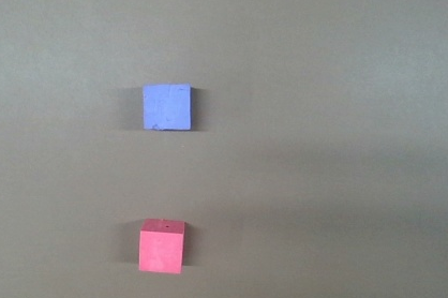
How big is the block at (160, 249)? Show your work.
Real size ≈ 7.4 cm
Edges: (159, 271), (163, 220)
Apparent size = √((163 − 159)² + (271 − 220)²) = 51 px
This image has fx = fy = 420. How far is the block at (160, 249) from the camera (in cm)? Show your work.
Distance from the camera = focal length × real size ÷ apparent size = 420 × 7.4 ÷ 51 = 60.9 cm
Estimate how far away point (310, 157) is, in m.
0.61
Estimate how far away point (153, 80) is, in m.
0.60
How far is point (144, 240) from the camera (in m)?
0.58
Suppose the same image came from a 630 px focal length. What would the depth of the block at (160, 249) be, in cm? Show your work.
Distance from the camera = focal length × real size ÷ apparent size = 630 × 7.4 ÷ 51 = 91.4 cm
